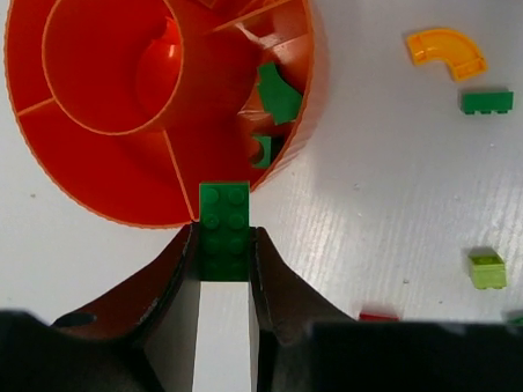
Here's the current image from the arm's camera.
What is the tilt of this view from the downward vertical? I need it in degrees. Approx. 18 degrees
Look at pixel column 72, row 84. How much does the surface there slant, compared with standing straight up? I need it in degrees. Approx. 5 degrees
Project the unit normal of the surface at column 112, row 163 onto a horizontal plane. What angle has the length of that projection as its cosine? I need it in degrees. Approx. 9 degrees
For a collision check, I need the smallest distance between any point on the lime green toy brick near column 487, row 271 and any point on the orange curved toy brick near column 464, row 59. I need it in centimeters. Approx. 10 centimetres
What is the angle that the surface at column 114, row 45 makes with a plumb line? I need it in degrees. Approx. 4 degrees
